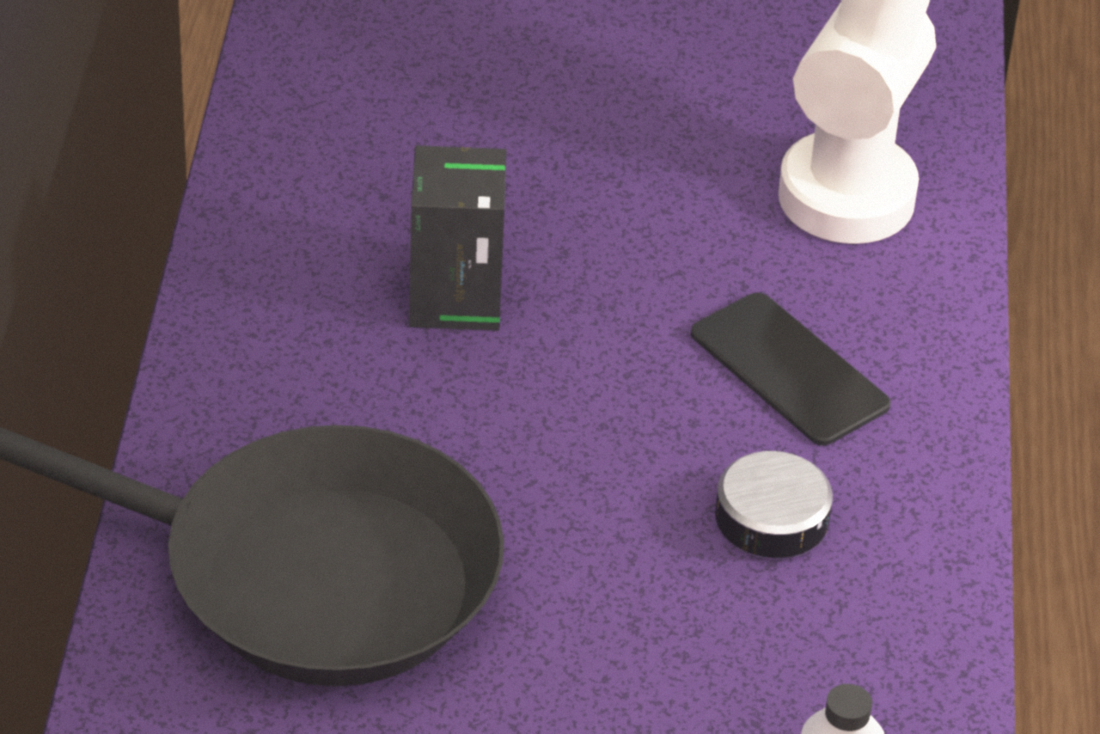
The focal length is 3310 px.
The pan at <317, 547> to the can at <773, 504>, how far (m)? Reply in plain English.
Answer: The distance is about 0.34 m.
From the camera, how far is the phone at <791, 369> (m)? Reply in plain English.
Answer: 2.57 m, roughly.
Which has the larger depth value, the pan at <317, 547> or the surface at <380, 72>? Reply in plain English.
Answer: The more distant is the surface at <380, 72>.
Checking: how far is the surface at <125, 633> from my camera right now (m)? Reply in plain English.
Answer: Looks like 2.36 m.
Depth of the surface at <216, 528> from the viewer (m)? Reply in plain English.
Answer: Estimated at 2.42 m.
